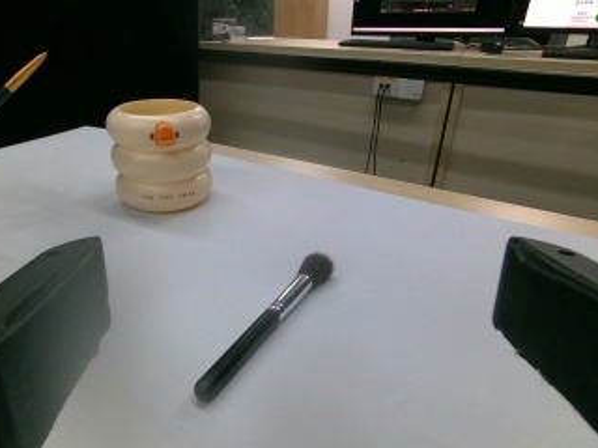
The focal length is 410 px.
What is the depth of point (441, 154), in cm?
146.1
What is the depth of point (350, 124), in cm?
156.0
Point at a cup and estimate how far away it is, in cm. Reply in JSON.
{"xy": [156, 127], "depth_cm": 36.7}
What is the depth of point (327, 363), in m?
0.239
